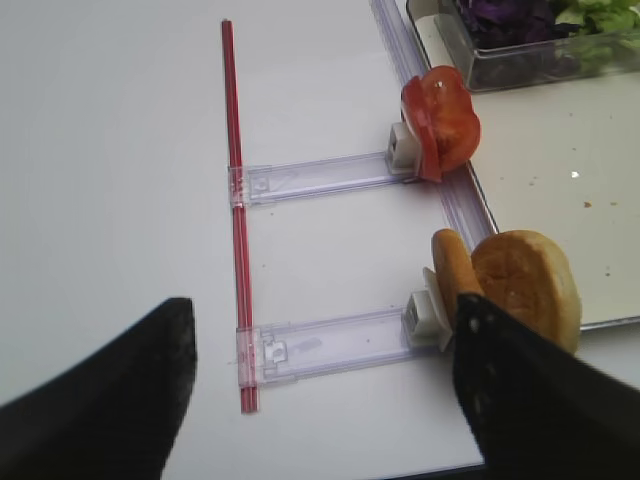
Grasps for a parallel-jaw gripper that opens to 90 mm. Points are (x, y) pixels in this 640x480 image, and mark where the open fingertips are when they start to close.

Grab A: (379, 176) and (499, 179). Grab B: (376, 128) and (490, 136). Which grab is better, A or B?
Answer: B

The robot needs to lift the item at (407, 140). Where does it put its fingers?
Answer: [[373, 133], [478, 113]]

